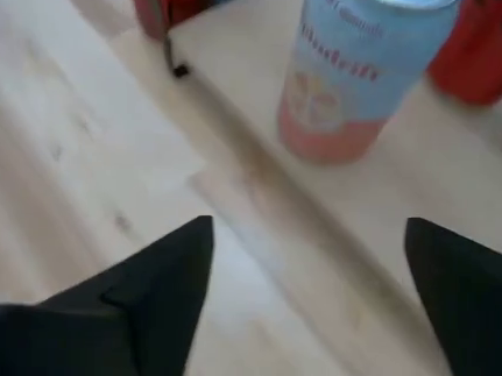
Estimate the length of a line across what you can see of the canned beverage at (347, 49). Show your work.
Real size ≈ 6.1 cm
Opposite edges: (296, 37), (425, 67)
Size in the image = sqrt((425 - 296)^2 + (67 - 37)^2) = 132 px
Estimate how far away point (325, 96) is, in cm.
19.0
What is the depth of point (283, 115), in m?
0.240
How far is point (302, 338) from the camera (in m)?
0.233
